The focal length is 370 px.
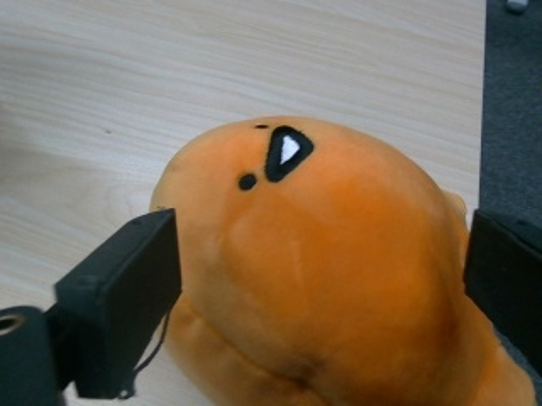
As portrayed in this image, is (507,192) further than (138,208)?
Yes

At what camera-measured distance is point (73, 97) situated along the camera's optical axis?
0.270 meters

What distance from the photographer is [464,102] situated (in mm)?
276

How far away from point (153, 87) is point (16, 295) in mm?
161

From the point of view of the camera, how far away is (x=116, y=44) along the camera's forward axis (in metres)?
0.296

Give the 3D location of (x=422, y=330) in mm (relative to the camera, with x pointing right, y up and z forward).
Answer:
(38, -32, 89)

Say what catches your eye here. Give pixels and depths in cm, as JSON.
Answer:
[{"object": "toy", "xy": [331, 271], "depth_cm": 9.2}]

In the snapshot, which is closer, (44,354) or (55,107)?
(44,354)

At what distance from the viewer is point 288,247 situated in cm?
9.5

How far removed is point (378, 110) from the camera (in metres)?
0.270

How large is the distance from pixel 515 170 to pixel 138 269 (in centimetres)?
121.1

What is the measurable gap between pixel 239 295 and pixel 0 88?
10.89 inches

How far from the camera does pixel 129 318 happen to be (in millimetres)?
72

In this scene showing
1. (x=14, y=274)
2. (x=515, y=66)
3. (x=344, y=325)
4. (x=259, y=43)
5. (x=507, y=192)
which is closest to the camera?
(x=344, y=325)

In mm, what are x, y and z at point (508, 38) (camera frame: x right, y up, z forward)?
(874, 607, 1296)

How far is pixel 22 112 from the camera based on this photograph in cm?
26.2

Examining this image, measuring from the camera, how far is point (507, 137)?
3.546 feet

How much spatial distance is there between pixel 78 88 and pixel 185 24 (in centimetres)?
10.2
